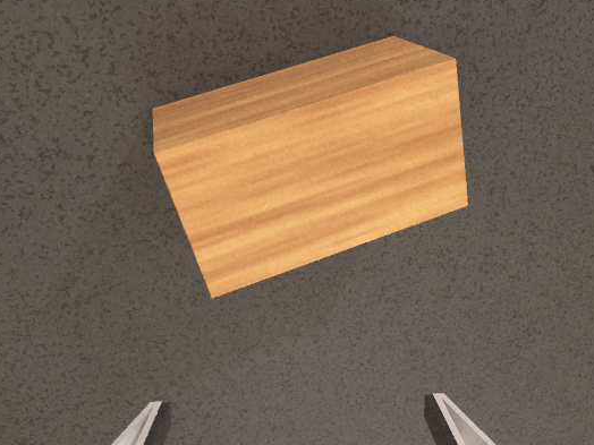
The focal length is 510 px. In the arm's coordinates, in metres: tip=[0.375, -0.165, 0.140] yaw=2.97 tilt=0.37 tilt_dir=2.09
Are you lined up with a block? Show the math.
Block: pixel (313, 159)
Going straight down, the gripper lands at: (246, 249)
Offset right in the picture: about 0.016 m
Offset up in the picture: about 0.056 m
Picture right, in the arm's axes = (cos(yaw), sin(yaw)) = (cos(2.97), sin(2.97)) = (-0.985, 0.171)
Picture up, in the arm's axes = (-sin(yaw), cos(yaw)) = (-0.171, -0.985)
Move = offset right * picture right + offset up * picture up = 0.016 * (-0.985, 0.171) + 0.056 * (-0.171, -0.985) = (-0.025, -0.052) m
Goal = tip + move = (0.375, -0.165) + (-0.025, -0.052) = (0.350, -0.217) m
Length of the move = sqrt((-0.025)^2 + (-0.052)^2) = 0.058 m
Lined up (within 0.02 m)? 0.058 >= 0.02, so no
